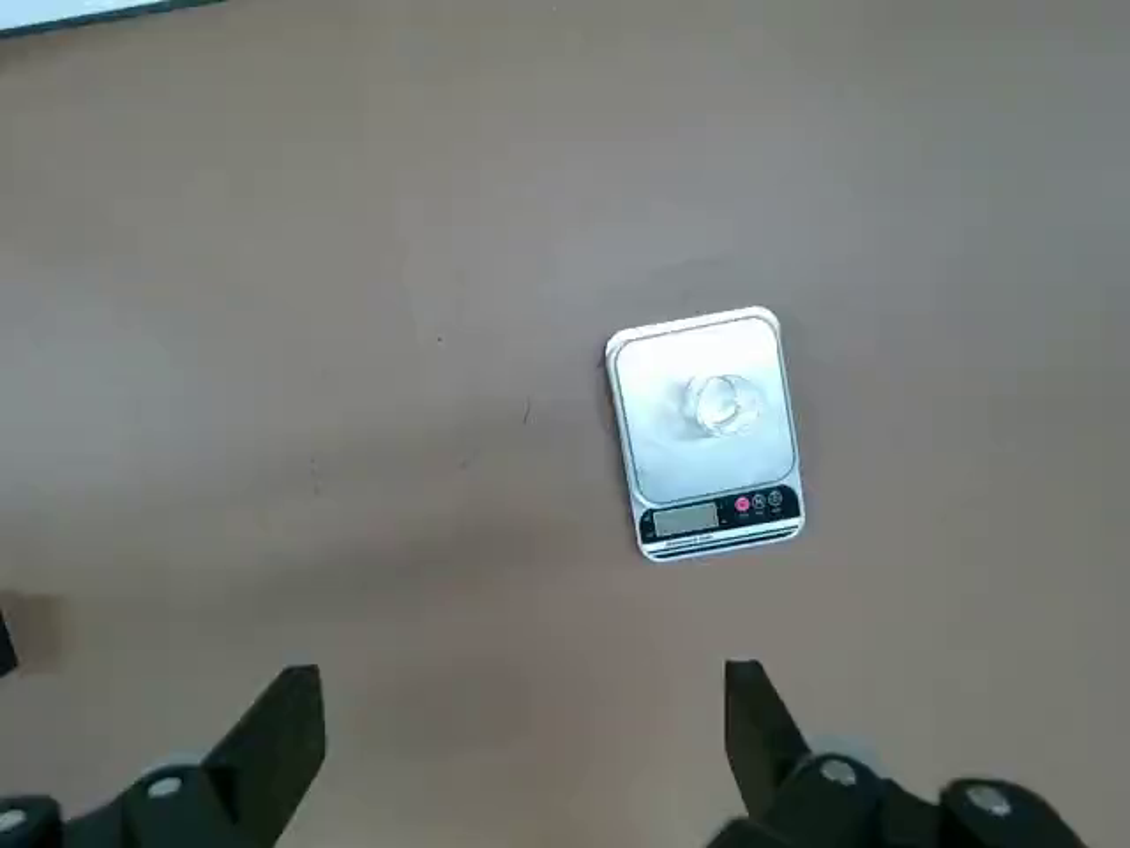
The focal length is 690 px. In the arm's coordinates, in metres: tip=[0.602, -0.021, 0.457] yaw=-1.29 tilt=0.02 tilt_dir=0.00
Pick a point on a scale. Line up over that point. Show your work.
Scale: at (700, 387)
Where the gripper would land: (557, 437)
Error right in the image ≈ 0.118 m
Error up in the image ≈ 0.045 m
Image right, in the arm's axes = (cos(yaw), sin(yaw)) = (cos(-1.29), sin(-1.29)) = (0.277, -0.961)
Image up, in the arm's axes = (-sin(yaw), cos(yaw)) = (0.961, 0.277)
Move = error right * image right + error up * image up = 0.118 * (0.277, -0.961) + 0.045 * (0.961, 0.277) = (0.076, -0.101) m
Target = tip + move = (0.602, -0.021) + (0.076, -0.101) = (0.678, -0.122) m
Distance to move = sqrt(0.076^2 + (-0.101)^2) = 0.126 m
Lined up to begin with (within 0.02 m)? 0.126 >= 0.02, so no
